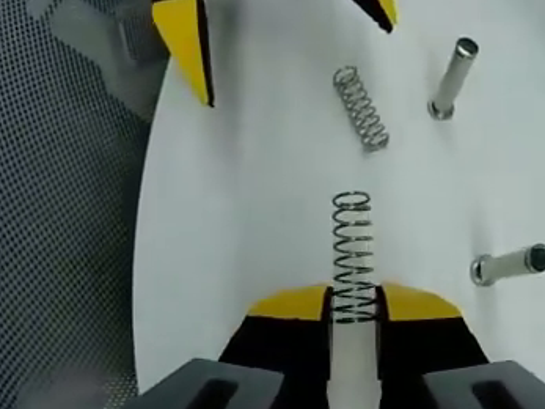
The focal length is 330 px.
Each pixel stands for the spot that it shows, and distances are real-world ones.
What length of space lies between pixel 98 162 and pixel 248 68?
133mm

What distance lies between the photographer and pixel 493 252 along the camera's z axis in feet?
0.480

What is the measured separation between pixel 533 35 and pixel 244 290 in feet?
0.899

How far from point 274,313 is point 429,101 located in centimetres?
15.6

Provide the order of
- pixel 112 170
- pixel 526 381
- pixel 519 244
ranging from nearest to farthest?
pixel 526 381, pixel 519 244, pixel 112 170

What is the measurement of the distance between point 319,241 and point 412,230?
4.8cm

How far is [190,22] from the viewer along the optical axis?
120mm

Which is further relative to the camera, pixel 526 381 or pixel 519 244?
pixel 519 244

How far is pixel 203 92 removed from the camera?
13.1cm

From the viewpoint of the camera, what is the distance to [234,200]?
0.184 metres

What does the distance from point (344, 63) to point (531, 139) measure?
0.131 metres

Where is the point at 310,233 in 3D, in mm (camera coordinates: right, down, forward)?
(19, 15, 171)

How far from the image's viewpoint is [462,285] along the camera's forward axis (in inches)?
5.76

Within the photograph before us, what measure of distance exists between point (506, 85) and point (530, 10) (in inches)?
4.10

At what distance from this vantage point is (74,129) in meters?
0.208

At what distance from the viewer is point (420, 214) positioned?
0.161 m

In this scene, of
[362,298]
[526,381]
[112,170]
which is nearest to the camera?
[526,381]

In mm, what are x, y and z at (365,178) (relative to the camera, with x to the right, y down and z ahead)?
(49, -13, 173)

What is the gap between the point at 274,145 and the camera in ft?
0.621

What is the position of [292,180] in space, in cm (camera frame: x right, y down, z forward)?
(1.1, -1.3, 18.1)

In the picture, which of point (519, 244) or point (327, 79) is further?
point (327, 79)

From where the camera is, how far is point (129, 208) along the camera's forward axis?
0.250m

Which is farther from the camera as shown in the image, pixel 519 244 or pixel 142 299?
pixel 142 299
